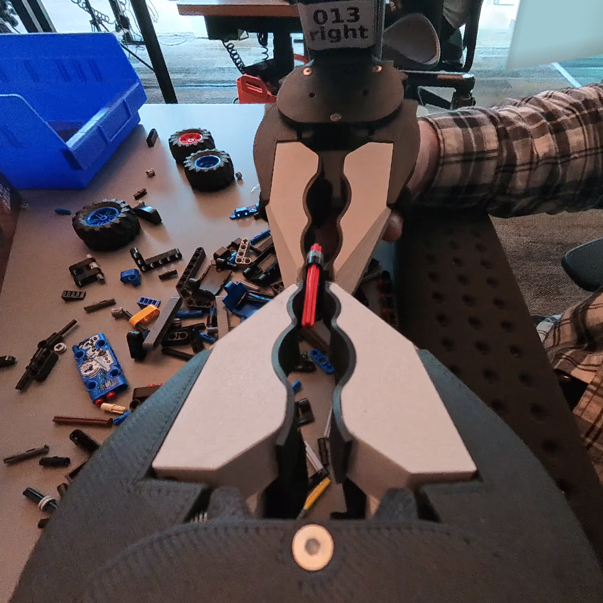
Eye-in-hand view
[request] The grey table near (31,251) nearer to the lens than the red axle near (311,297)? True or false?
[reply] false
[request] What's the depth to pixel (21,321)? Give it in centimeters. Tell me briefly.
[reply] Measured from the camera, pixel (21,321) is 28.6 cm away.
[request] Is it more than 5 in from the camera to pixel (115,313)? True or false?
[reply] true
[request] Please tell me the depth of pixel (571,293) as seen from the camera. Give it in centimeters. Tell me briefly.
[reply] Pixel (571,293) sits 119.0 cm from the camera.
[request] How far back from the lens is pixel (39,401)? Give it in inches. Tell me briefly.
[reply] From where the picture was taken, pixel (39,401) is about 9.3 in away.
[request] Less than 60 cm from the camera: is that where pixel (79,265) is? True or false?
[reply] true
